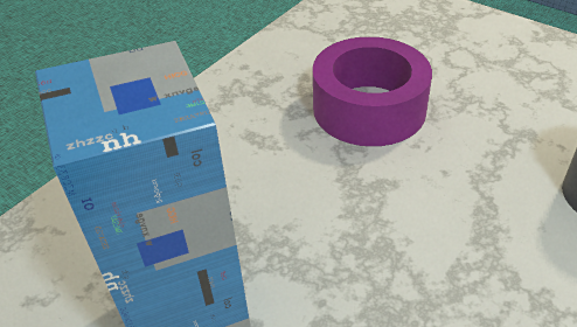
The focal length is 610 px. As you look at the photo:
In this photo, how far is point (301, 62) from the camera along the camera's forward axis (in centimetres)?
68.3

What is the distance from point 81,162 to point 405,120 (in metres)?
0.35

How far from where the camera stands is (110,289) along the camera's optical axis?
335 mm

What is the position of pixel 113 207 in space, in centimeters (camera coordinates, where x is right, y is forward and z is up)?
(-8.3, 29.9, -2.1)

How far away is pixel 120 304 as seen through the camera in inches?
13.63

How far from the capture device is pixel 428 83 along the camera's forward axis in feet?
1.86

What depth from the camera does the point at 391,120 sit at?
0.56 meters

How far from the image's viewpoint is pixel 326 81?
1.885ft

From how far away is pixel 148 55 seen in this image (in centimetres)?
33.3

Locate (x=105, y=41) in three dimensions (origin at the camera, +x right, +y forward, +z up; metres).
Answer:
(-0.547, 1.923, 0.365)

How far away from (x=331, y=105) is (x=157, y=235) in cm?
28.2

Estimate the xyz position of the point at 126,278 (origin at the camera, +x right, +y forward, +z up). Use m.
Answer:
(-0.087, 0.334, -0.062)

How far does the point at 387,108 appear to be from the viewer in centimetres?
54.6

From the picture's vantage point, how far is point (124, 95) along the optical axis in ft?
1.01
